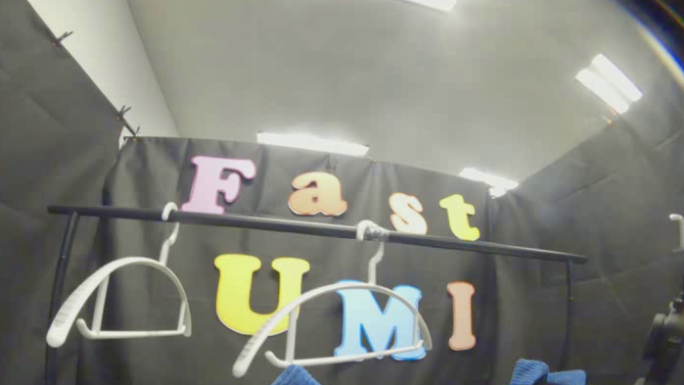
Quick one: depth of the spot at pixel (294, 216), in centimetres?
Roughly 119.3 centimetres.
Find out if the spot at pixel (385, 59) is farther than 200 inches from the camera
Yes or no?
no
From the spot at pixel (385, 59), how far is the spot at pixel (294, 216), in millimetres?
Straight line: 1878 millimetres.
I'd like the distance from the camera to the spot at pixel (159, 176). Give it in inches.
I'd estimate 44.8 inches.
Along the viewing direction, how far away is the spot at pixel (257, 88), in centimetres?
I'd say 269.5 centimetres.
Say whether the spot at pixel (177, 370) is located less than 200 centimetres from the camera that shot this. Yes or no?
yes
